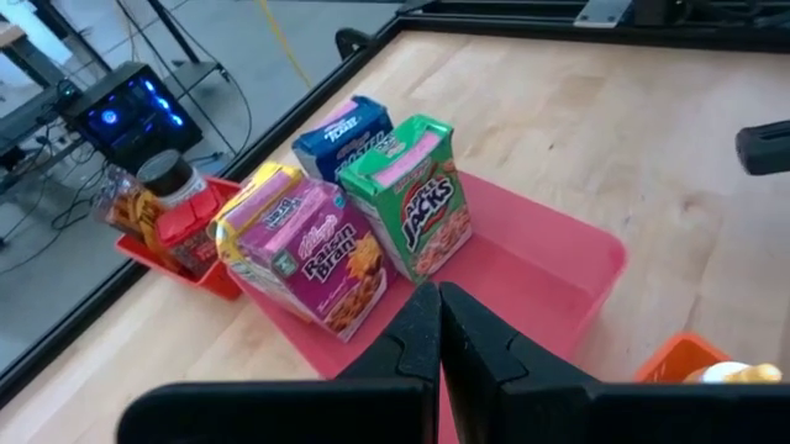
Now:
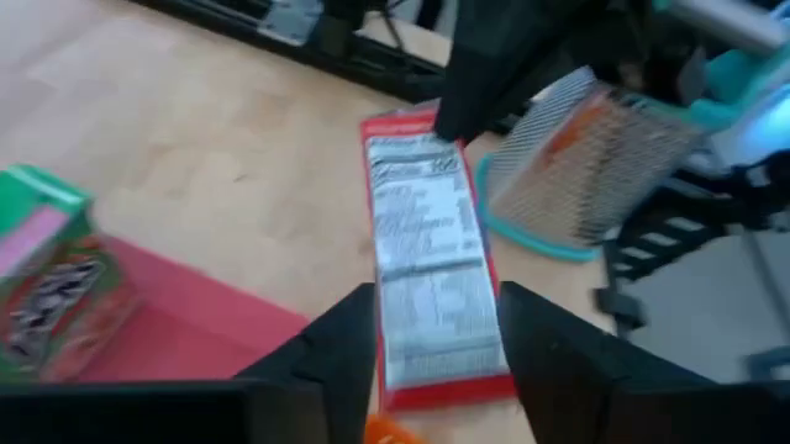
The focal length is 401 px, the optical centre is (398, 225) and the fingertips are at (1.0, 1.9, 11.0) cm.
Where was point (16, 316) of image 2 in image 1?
[409, 207]
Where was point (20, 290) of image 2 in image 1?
[413, 189]
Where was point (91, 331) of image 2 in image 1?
[443, 240]
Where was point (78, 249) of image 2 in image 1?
[442, 170]
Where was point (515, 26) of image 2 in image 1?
out of view
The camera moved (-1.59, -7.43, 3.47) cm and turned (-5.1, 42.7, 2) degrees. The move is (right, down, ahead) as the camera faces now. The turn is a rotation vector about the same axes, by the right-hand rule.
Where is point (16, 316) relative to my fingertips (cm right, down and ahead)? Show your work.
In image 1: (409, 207)
Lens distortion: small
With the camera's turn undone = (409, 207) rotated by (5.1, -42.7, -2) degrees = (44, 163)
Shift in y = 163 - 316 = -153 px
Pixels from centre = 163 - 225 = -62 px
Depth = (focal length * move down - pixels from centre * move ahead) / shift = (401 * (-7.43) - (-62) * 3.47) / (-153) = (-2979.43 - (-215.14)) / (-153) = -2764.29 / (-153) = 18.1 cm
Right of the camera ≈ -17.5 cm
Down from the camera ≈ 4.1 cm
From the fingertips = (right, down, depth) - fingertips = (-17.5, 4.1, 18.1) - (1.0, 1.9, 11.0) = (-18.5, 2.2, 7.1) cm
Would closing now pinch that exact spot? no
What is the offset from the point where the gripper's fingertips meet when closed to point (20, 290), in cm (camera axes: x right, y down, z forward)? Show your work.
In image 1: (413, 189)
Lens distortion: small
With the camera's turn undone = (413, 189) rotated by (5.1, -42.7, -2) degrees = (49, 139)
Shift in y = 139 - 290 = -151 px
Pixels from centre = 139 - 225 = -86 px
Depth = (focal length * move down - pixels from centre * move ahead) / shift = (401 * (-7.43) - (-86) * 3.47) / (-151) = (-2979.43 - (-298.42)) / (-151) = -2681.01 / (-151) = 17.8 cm
Right of the camera ≈ -17.0 cm
Down from the camera ≈ 2.9 cm
From the fingertips = (right, down, depth) - fingertips = (-17.0, 2.9, 17.8) - (1.0, 1.9, 11.0) = (-18.0, 1.0, 6.8) cm
Would closing now pinch that exact spot? no
